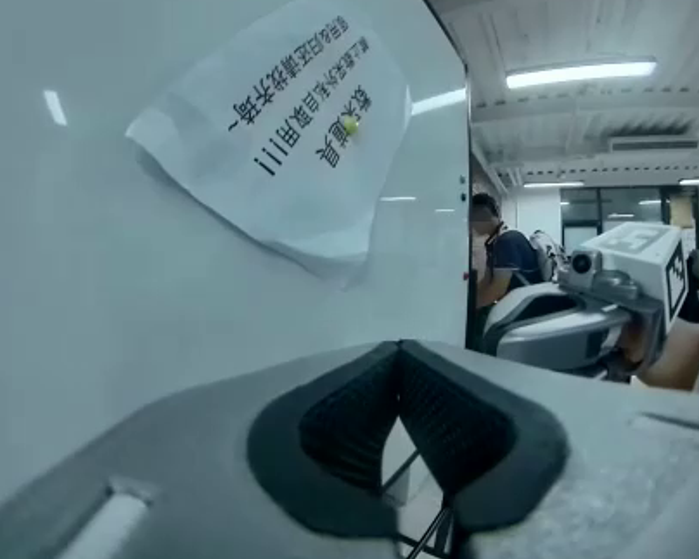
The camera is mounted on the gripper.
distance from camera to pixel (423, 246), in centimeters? 38.7 centimeters
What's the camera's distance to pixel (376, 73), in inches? 10.1 inches
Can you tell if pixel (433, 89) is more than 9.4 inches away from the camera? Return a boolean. true
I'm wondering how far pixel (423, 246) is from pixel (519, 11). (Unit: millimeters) 2134 millimeters
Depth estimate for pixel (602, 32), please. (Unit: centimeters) 79.9 centimeters
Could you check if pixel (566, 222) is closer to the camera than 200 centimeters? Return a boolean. false
